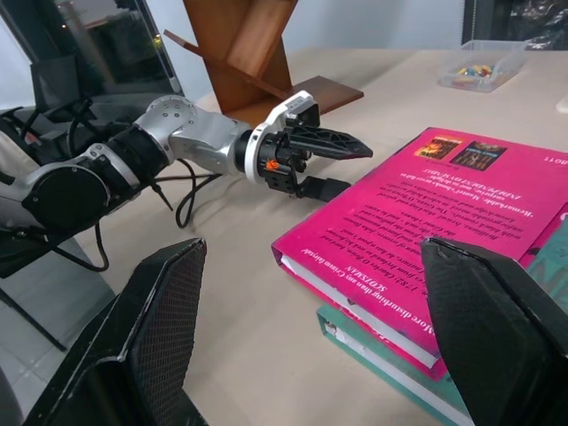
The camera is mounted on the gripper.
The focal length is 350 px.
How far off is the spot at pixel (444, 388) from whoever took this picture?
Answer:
The depth is 21 cm.
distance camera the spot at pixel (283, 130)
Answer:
About 35 cm from the camera.
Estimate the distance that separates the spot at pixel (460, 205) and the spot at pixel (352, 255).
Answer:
About 10 cm.
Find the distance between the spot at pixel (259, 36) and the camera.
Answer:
That's 57 cm.
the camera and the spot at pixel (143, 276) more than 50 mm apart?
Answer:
Yes
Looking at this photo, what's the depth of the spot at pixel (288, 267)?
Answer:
Looks like 30 cm.
